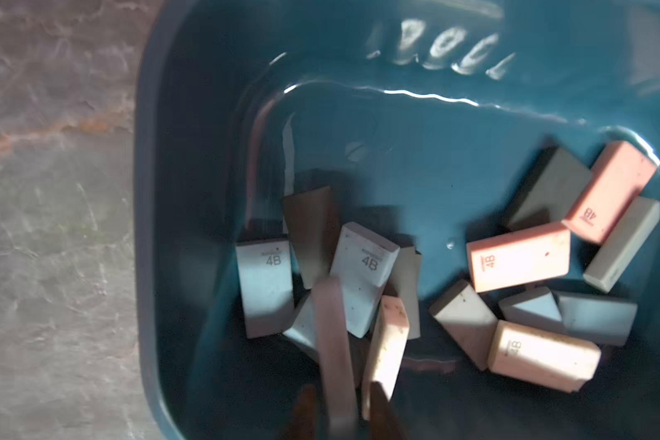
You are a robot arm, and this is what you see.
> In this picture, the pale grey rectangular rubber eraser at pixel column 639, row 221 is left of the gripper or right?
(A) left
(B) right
(B) right
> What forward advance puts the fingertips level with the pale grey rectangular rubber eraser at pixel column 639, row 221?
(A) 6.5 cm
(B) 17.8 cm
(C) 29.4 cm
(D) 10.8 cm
(A) 6.5 cm
